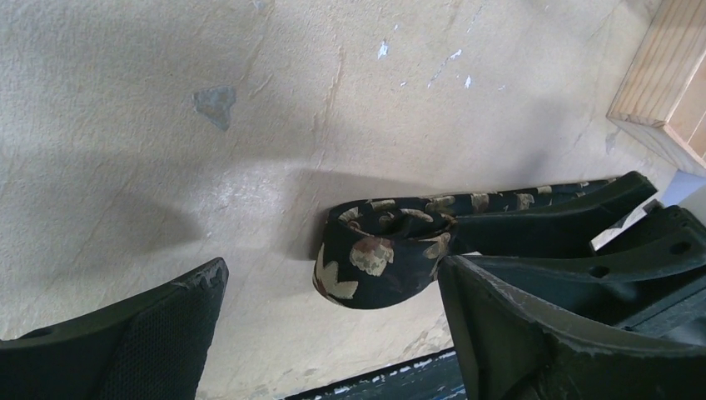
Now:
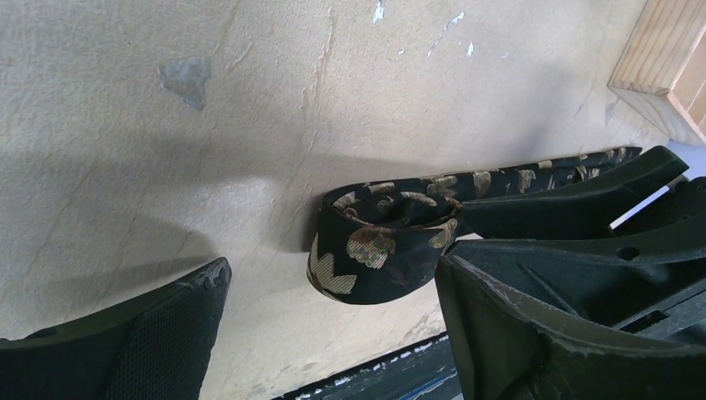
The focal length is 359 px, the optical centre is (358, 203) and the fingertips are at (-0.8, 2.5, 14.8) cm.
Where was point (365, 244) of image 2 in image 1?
[367, 254]
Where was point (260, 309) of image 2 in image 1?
[266, 312]
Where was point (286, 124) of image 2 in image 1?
[298, 144]
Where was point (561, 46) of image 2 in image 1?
[557, 79]
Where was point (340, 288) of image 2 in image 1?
[343, 294]
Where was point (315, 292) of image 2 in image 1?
[319, 297]
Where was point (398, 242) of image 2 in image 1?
[396, 252]
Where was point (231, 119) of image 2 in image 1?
[250, 138]
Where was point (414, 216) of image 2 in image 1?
[411, 230]
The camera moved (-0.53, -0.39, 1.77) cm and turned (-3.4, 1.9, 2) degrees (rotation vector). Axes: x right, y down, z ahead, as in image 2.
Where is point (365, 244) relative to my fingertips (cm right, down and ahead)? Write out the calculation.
In image 1: (367, 254)
Lens distortion: small
With the camera's turn undone = (367, 254) rotated by (3.4, -1.9, -2) degrees = (356, 232)
Shift in y = 232 − 244 = -12 px
Pixels from centre = 232 − 203 = 29 px
Depth = (focal length × move down − pixels from centre × move ahead) / shift = (359 × (-0.39) − 29 × 1.77) / (-12) = (-140.01 − 51.33) / (-12) = -191.34 / (-12) = 15.9 cm
Right of the camera = (x − centre x) × depth / focal length = (365 − 358) × 15.9 / 359 = 0.3 cm
Down from the camera = (y − centre y) × depth / focal length = (244 − 203) × 15.9 / 359 = 1.8 cm
From the fingertips = (right, down, depth) − fingertips = (0.3, 1.8, 15.9) − (-0.8, 2.5, 14.8) = (1.1, -0.7, 1.1) cm
Between the fingers? maybe
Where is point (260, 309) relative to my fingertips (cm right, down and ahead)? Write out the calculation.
In image 1: (266, 312)
Lens distortion: small
With the camera's turn undone = (266, 312) rotated by (3.4, -1.9, -2) degrees = (258, 293)
Shift in y = 293 − 309 = -16 px
Pixels from centre = 293 − 203 = 90 px
Depth = (focal length × move down − pixels from centre × move ahead) / shift = (359 × (-0.39) − 90 × 1.77) / (-16) = (-140.01 − 159.3) / (-16) = -299.31 / (-16) = 18.7 cm
Right of the camera = (x − centre x) × depth / focal length = (260 − 358) × 18.7 / 359 = -5.1 cm
Down from the camera = (y − centre y) × depth / focal length = (309 − 203) × 18.7 / 359 = 5.5 cm
From the fingertips = (right, down, depth) − fingertips = (-5.1, 5.5, 18.7) − (-0.8, 2.5, 14.8) = (-4.3, 3.0, 3.9) cm
Between the fingers? no
